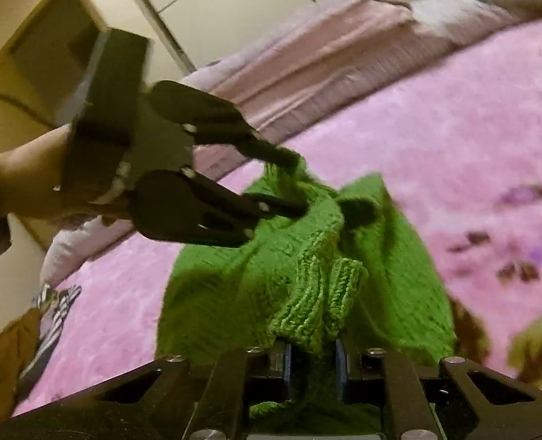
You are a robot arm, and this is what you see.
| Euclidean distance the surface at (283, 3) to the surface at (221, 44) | 18 inches |
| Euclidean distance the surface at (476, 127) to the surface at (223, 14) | 82 inches |
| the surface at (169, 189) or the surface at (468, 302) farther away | the surface at (169, 189) |
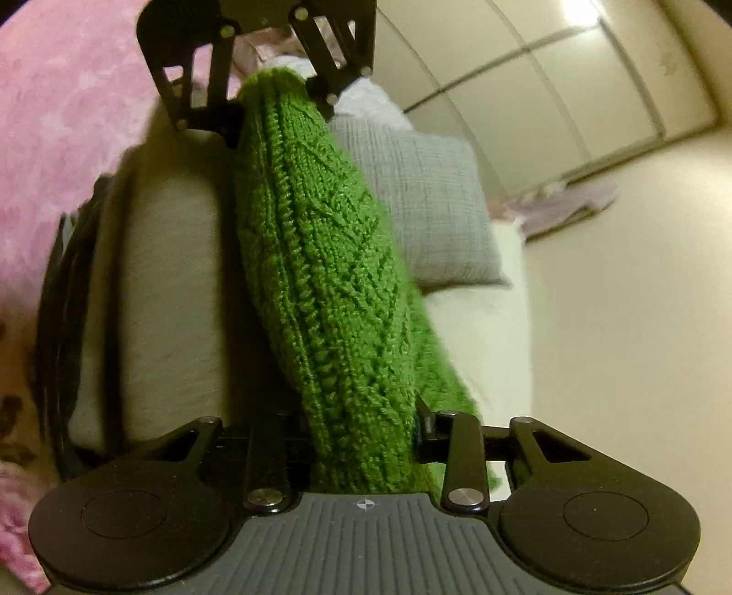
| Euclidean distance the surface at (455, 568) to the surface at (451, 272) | 26 inches |
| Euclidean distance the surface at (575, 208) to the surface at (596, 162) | 31 inches |
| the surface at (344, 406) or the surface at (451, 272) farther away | the surface at (451, 272) |
